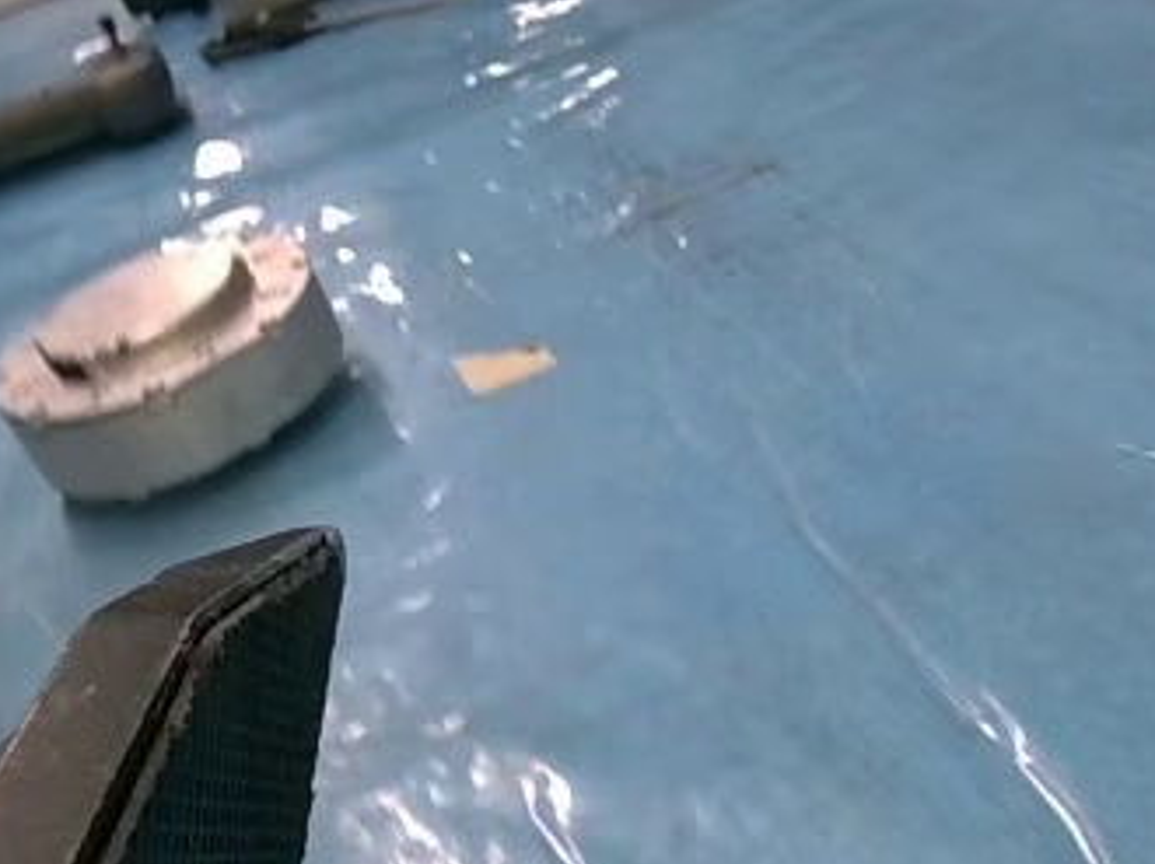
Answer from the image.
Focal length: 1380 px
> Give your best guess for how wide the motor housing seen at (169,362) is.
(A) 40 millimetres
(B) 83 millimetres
B
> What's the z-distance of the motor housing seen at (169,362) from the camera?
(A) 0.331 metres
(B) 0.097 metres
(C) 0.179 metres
A
